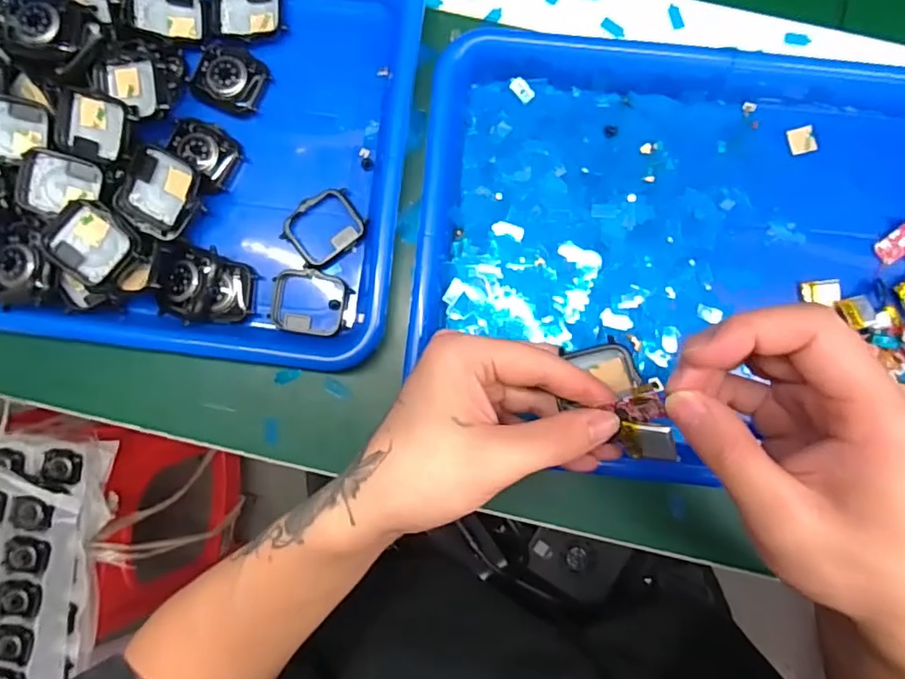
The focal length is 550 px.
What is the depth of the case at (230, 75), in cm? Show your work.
Edge pixels: (198, 64), (264, 94)
Physical span ~ 4.5 cm
Apparent span = sqrt((264 - 198)**2 + (94 - 64)**2) = 72 px
Distance from the camera = focal length * physical span / apparent span = 550 * 4.5 / 72 = 34.4 cm
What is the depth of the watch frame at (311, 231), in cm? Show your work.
Edge pixels: (281, 238), (345, 191)
Physical span ~ 4.8 cm
Apparent span = sqrt((345 - 281)**2 + (238 - 191)**2) = 79 px
Distance from the camera = focal length * physical span / apparent span = 550 * 4.8 / 79 = 33.4 cm
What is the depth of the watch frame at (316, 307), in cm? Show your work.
Edge pixels: (271, 302), (349, 301)
Physical span ~ 4.7 cm
Apparent span = sqrt((349 - 271)**2 + (302 - 301)**2) = 78 px
Distance from the camera = focal length * physical span / apparent span = 550 * 4.7 / 78 = 33.1 cm
